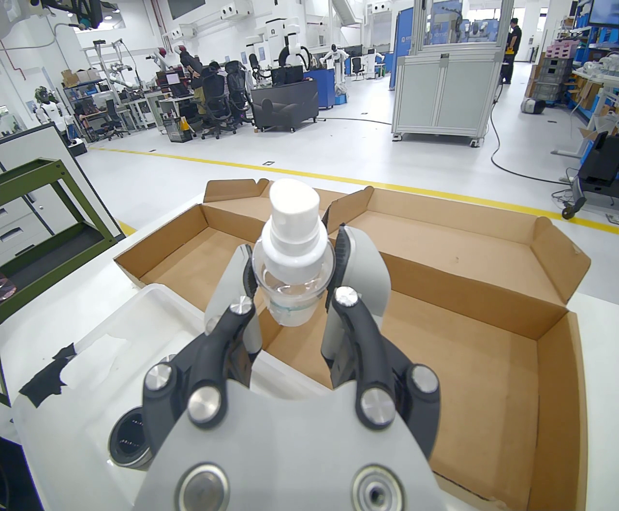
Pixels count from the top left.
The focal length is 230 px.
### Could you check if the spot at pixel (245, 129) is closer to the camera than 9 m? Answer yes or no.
yes

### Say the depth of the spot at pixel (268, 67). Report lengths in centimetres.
I'd say 326.3 cm.

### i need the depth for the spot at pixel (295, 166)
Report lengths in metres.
2.336 m.

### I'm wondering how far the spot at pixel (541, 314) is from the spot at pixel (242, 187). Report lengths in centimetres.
About 61.8 cm, straight-line.

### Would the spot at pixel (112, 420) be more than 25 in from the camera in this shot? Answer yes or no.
no

